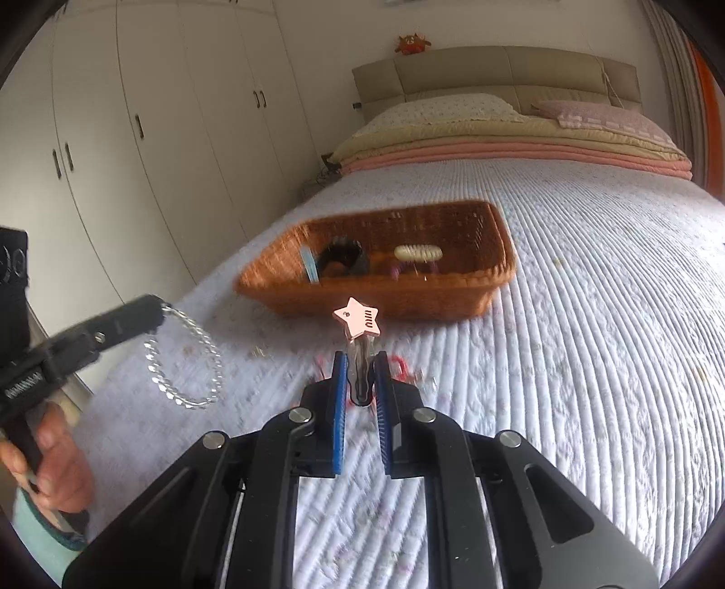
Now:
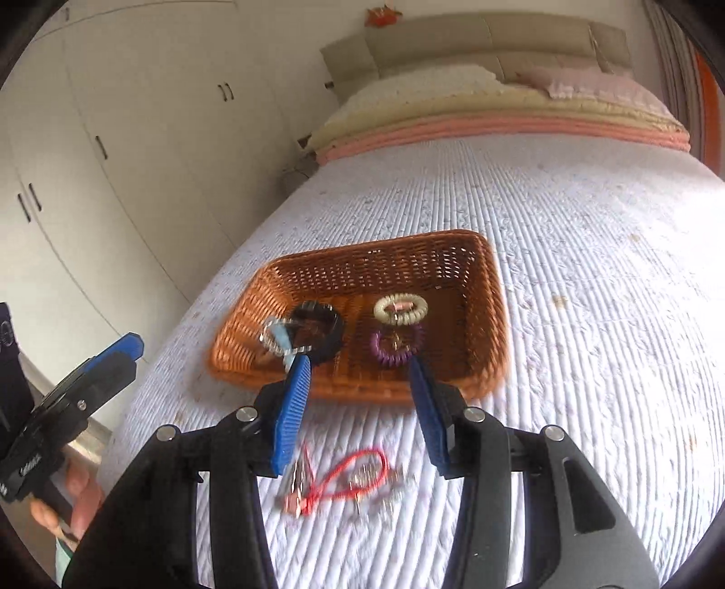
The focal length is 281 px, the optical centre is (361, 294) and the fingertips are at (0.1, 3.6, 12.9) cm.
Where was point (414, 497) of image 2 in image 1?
[434, 400]
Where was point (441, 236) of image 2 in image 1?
[457, 204]
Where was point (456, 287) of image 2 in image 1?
[467, 247]
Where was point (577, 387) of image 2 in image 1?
[580, 317]
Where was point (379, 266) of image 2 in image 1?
[401, 228]
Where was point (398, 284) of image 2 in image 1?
[417, 241]
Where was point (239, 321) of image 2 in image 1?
[268, 258]
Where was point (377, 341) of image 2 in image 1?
[397, 273]
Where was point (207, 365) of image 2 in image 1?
[237, 288]
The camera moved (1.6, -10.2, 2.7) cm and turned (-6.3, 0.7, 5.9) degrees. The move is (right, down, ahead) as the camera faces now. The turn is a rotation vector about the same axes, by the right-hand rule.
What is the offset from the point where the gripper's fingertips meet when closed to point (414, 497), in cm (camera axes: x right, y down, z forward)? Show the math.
In image 1: (434, 400)
Lens distortion: too large to triangulate
Estimated depth: about 16.8 cm
Right of the camera: about 4.0 cm
Down from the camera: about 15.3 cm
Offset = (right, down, depth) - fingertips = (4.0, 15.3, 16.8) - (0.1, 3.6, 12.9) = (3.9, 11.7, 3.9) cm
Between the fingers? no
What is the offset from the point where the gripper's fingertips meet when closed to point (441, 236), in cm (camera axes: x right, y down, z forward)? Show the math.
In image 1: (457, 204)
Lens distortion: too large to triangulate
Estimated depth: about 28.8 cm
Right of the camera: about 8.6 cm
Down from the camera: about -6.2 cm
Offset = (right, down, depth) - fingertips = (8.6, -6.2, 28.8) - (0.1, 3.6, 12.9) = (8.5, -9.8, 15.9) cm
Between the fingers? no
